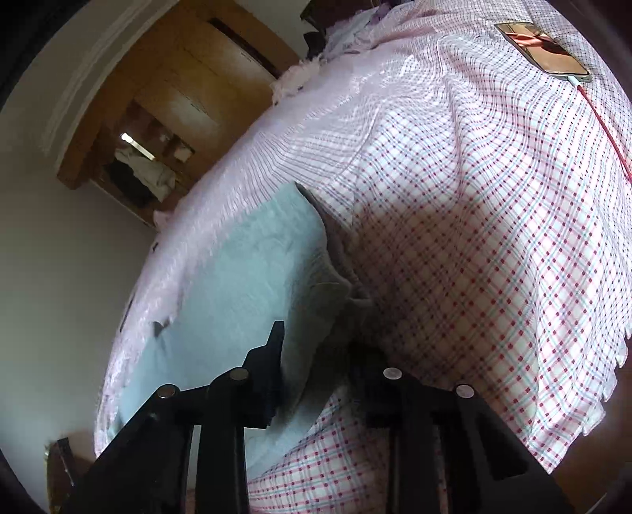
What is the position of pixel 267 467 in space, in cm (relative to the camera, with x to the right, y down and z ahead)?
(-2.8, 11.3, 10.0)

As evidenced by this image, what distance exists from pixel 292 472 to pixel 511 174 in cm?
19.3

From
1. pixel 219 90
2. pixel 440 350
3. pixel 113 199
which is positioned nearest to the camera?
pixel 440 350

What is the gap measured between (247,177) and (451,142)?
1.203ft

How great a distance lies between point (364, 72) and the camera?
0.354 m

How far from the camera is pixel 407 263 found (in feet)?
0.378

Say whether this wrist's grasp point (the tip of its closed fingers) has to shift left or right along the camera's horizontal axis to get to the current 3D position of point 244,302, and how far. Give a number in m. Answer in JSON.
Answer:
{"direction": "left", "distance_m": 0.055}

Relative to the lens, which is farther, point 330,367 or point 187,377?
point 187,377

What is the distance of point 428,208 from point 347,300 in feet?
0.224

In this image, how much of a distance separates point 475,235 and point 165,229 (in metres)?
1.586

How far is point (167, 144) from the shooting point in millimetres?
2403

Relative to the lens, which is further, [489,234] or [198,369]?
[198,369]

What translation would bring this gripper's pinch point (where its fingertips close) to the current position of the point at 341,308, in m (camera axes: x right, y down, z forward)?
(0.009, -0.019, -0.028)

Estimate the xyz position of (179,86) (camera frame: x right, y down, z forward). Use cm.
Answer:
(-154.6, -201.2, 184.1)

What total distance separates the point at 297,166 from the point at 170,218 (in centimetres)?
157.2

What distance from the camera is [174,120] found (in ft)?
6.816

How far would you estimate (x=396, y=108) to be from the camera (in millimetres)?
178

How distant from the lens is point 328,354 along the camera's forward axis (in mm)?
98

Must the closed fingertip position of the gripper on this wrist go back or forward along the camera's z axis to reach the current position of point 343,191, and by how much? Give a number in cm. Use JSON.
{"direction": "forward", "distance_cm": 4.5}

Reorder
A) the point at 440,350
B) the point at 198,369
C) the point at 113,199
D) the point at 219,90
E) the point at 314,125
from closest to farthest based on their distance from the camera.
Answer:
1. the point at 440,350
2. the point at 198,369
3. the point at 314,125
4. the point at 219,90
5. the point at 113,199

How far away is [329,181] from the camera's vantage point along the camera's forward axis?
19.4 cm

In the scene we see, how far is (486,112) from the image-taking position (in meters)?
0.106

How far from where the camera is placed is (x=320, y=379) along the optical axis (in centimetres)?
9.6

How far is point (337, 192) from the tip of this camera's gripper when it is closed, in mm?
105

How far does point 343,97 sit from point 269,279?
0.325m

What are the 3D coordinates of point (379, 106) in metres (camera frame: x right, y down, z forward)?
(0.063, -0.161, 0.202)

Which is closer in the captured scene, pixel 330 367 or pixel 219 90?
pixel 330 367
